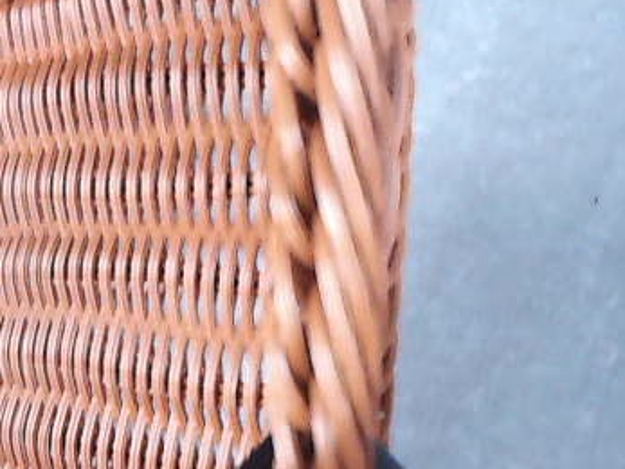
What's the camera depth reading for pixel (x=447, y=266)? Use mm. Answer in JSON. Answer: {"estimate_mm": 465}
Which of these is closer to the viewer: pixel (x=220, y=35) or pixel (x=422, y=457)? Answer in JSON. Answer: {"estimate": "pixel (x=220, y=35)"}
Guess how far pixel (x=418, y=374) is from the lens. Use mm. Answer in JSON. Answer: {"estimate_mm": 435}
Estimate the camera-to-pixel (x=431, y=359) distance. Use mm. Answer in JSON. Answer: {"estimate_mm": 438}
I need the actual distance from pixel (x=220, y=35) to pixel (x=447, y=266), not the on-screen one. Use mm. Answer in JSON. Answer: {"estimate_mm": 295}
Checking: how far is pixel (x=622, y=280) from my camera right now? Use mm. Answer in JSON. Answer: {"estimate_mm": 444}
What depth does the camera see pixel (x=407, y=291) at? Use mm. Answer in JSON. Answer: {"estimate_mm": 461}
